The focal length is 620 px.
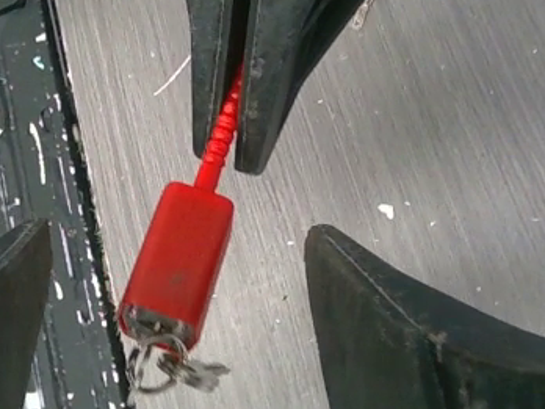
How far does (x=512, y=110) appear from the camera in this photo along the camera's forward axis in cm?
39.1

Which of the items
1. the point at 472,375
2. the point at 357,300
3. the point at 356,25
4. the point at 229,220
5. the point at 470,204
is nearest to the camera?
the point at 472,375

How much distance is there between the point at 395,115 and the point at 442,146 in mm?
34

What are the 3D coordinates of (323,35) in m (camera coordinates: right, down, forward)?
(0.013, -0.046, 0.167)

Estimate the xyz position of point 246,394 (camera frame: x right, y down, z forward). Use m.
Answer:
(-0.017, 0.119, 0.397)

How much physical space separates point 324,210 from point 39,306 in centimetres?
28.2

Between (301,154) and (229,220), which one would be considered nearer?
(229,220)

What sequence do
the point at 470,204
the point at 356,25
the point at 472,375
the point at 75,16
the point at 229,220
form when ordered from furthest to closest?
the point at 75,16 → the point at 356,25 → the point at 470,204 → the point at 229,220 → the point at 472,375

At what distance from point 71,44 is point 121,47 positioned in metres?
0.04

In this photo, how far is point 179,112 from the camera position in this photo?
430 millimetres

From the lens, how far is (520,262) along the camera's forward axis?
0.38 meters

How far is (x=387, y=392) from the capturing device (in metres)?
0.09

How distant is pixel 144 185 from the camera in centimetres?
42.8

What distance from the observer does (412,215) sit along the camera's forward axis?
15.48 inches

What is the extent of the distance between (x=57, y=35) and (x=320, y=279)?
0.42 metres

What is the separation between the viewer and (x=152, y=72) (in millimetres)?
438

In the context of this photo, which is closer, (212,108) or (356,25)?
(212,108)

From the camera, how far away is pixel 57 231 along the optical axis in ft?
1.43

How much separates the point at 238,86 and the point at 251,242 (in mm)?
262

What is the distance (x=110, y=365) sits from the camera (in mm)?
415

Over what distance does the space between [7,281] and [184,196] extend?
1.72 inches

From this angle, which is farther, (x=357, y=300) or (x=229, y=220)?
(x=229, y=220)

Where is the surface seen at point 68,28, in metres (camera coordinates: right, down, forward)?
(-0.159, -0.137, 0.457)
